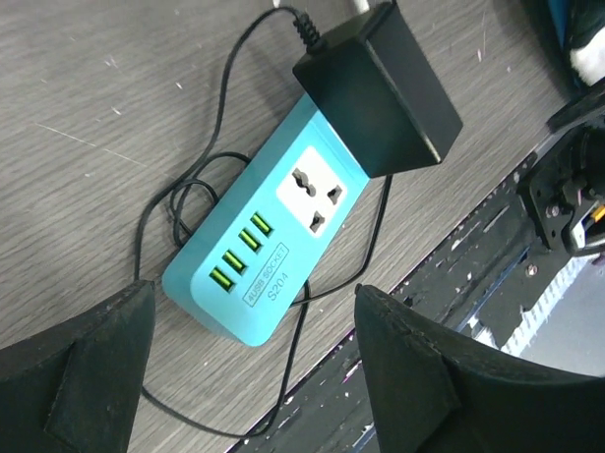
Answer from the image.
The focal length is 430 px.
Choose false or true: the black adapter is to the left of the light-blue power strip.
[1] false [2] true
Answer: 1
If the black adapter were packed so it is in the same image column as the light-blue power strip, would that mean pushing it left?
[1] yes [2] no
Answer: 1
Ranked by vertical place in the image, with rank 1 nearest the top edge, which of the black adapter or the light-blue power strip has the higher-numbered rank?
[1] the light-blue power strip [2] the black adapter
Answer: 1
